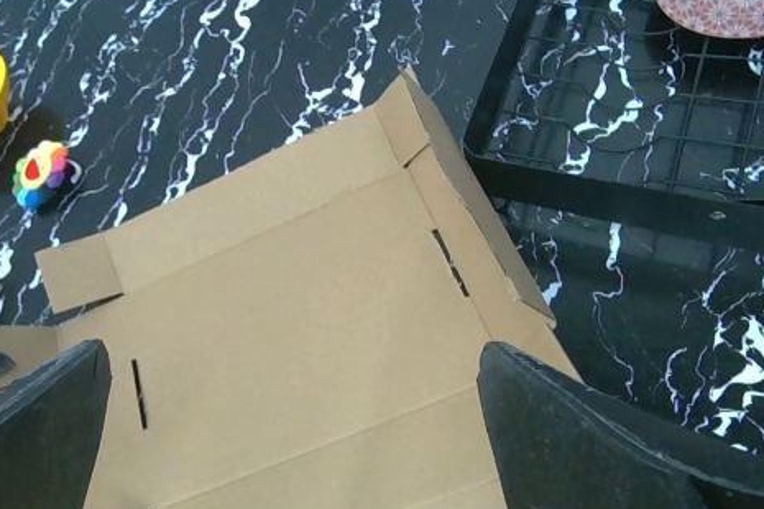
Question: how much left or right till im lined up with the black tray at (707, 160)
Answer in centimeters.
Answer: 28.0 cm to the right

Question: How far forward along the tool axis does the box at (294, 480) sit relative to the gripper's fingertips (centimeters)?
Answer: 8.9 cm

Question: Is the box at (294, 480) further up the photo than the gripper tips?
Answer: no

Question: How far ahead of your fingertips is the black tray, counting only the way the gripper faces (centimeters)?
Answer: 25.5 cm

